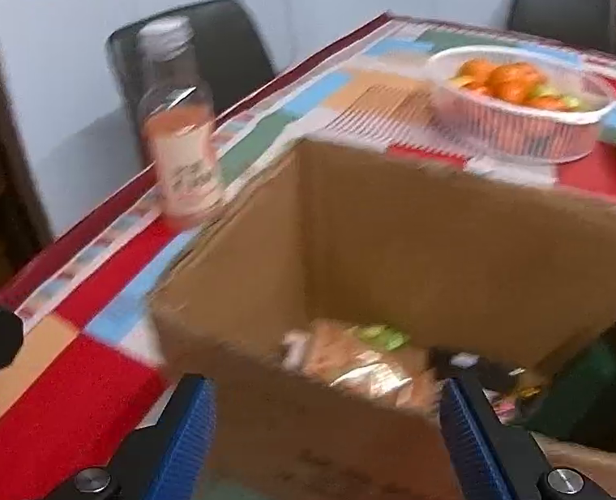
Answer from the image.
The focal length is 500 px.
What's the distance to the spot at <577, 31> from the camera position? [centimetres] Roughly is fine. around 138 cm
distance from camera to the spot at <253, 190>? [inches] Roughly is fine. around 10 in
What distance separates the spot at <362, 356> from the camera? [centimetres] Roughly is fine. around 28 cm
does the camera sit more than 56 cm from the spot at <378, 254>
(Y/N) N
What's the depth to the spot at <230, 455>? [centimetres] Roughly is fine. around 24 cm
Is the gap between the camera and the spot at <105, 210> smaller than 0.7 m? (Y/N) Y
